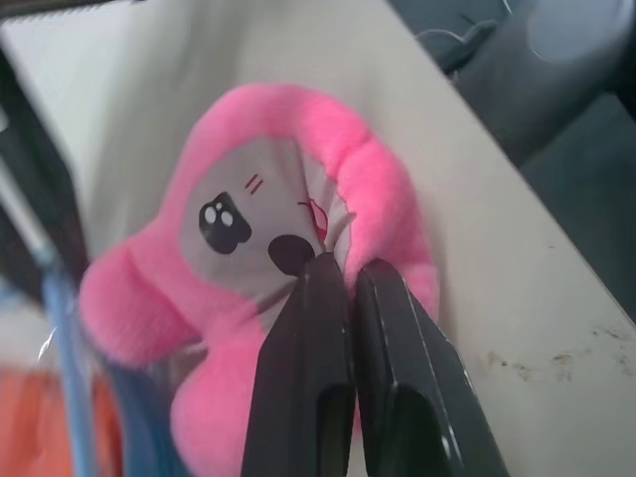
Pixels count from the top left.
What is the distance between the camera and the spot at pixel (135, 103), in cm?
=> 21.3 centimeters
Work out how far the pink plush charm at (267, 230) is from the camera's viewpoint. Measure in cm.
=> 10.3 centimeters
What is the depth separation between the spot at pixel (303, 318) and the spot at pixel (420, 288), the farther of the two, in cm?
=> 2.7 centimeters
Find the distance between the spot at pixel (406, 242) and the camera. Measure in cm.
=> 9.3 centimeters
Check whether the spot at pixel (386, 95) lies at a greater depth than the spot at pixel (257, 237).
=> Yes
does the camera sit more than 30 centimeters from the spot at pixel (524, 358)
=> No
